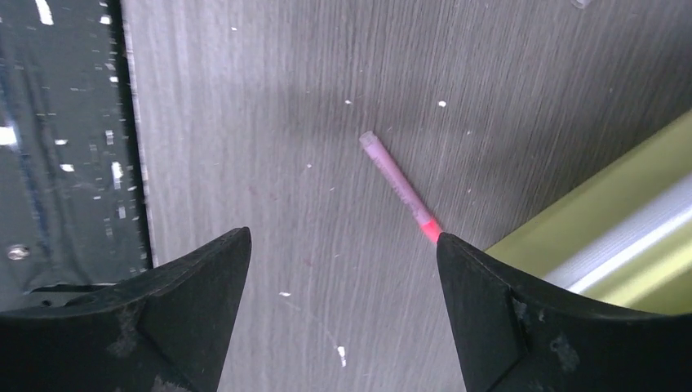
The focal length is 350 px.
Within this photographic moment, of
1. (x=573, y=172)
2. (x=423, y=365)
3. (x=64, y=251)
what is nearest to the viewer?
(x=64, y=251)

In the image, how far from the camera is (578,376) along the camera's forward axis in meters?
0.061

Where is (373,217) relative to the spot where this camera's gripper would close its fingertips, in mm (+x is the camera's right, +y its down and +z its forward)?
(22, -2, 114)

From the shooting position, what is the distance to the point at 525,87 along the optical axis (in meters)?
0.234

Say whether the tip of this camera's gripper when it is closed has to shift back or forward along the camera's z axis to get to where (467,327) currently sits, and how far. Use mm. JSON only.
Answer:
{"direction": "back", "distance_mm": 38}

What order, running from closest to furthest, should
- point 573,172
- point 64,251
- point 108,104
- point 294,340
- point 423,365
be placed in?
point 108,104
point 64,251
point 573,172
point 294,340
point 423,365

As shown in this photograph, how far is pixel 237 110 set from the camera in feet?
0.718

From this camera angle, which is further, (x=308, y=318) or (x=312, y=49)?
(x=308, y=318)

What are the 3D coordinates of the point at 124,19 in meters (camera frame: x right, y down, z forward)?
(-0.123, -0.097, 0.191)

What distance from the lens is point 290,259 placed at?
27.1 centimetres

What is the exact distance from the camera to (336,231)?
265 mm

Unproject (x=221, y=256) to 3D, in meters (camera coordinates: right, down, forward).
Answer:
(-0.042, 0.020, 0.117)

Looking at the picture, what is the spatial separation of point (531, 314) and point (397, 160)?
0.591 feet

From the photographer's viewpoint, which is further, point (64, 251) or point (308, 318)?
point (308, 318)

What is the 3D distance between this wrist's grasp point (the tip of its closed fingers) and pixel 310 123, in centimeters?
10.3

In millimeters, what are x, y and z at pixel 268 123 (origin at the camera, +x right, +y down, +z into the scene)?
(-50, -47, 225)

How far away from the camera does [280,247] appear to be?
0.265m

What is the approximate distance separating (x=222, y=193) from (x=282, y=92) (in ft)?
0.265

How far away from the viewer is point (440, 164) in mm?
251

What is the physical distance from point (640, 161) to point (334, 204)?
0.572ft

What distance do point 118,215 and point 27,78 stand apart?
0.092 m

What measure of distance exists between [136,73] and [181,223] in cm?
10.1

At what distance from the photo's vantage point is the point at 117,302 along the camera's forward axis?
72mm

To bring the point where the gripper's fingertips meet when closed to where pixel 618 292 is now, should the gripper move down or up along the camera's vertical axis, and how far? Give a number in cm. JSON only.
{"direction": "down", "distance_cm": 1.9}

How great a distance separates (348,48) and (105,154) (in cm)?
16.5

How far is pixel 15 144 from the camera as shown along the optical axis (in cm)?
20.9

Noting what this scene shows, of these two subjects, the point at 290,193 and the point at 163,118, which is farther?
the point at 290,193
